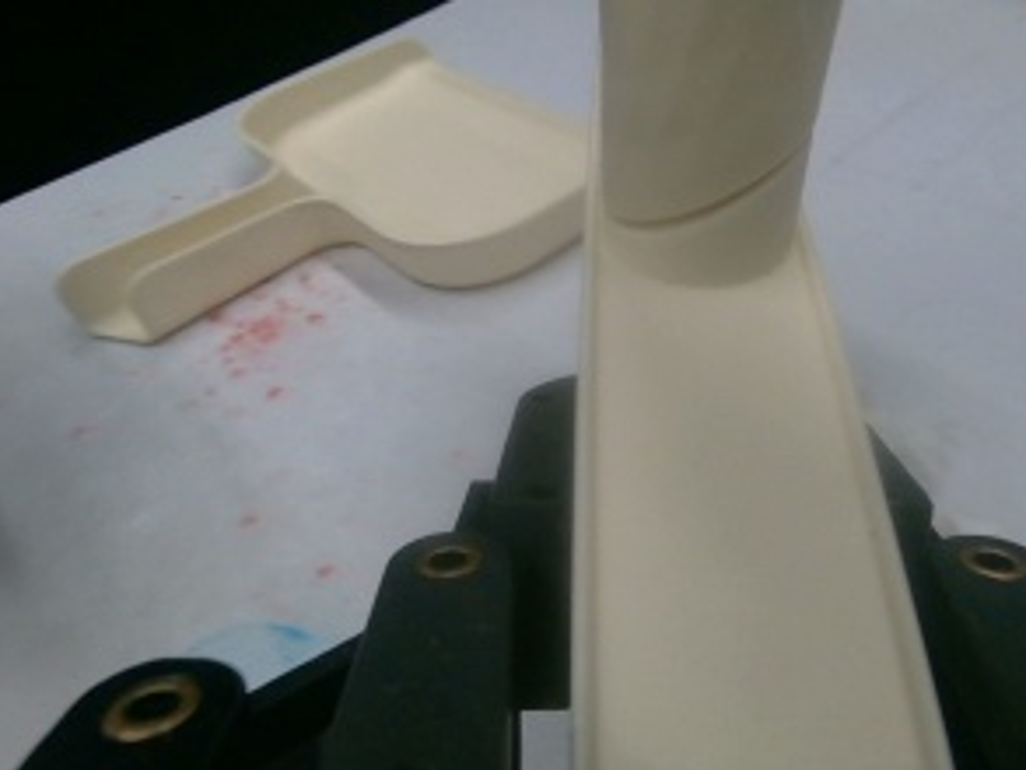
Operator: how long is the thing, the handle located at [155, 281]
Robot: 8.5 centimetres.
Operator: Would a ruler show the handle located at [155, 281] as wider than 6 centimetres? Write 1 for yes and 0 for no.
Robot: 0
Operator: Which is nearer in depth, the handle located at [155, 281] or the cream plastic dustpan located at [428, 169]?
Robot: The handle.
